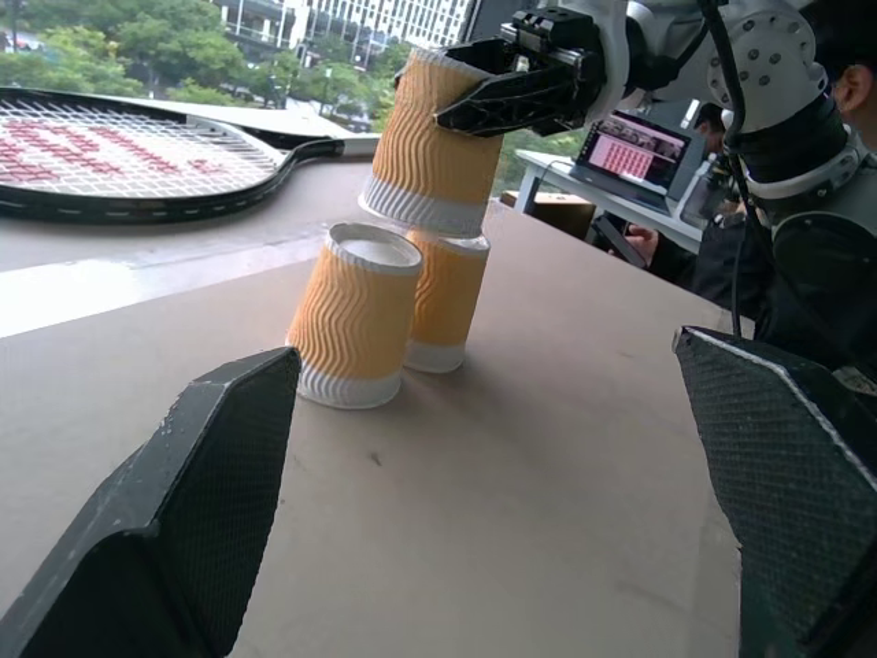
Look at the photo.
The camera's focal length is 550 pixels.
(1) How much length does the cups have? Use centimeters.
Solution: 10.0
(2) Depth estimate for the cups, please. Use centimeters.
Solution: 27.4
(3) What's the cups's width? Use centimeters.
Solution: 5.9
